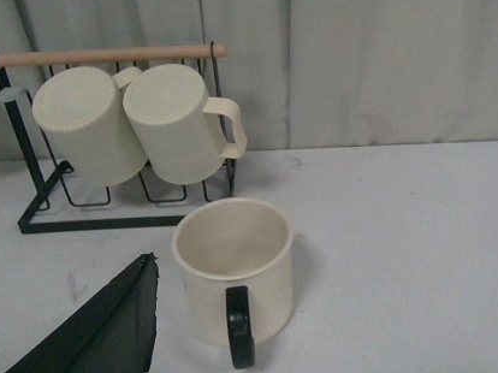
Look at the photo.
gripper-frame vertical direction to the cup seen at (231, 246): Down.
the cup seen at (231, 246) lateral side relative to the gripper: Left.
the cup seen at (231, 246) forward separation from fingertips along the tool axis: 26.0 centimetres.
